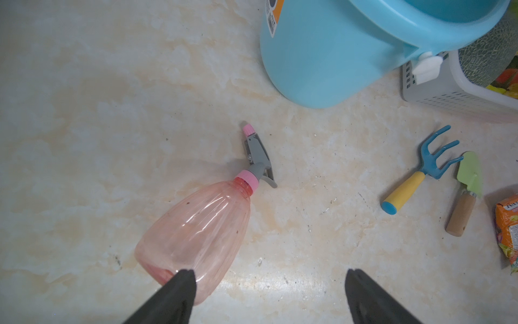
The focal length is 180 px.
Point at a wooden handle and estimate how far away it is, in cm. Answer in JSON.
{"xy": [461, 215], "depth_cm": 33.4}
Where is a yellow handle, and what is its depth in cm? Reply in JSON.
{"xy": [414, 181], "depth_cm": 31.6}
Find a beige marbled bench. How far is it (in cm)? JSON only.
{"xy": [84, 112], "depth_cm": 21.4}
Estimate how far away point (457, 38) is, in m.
0.123
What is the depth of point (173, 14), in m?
0.251
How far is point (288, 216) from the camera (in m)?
0.268
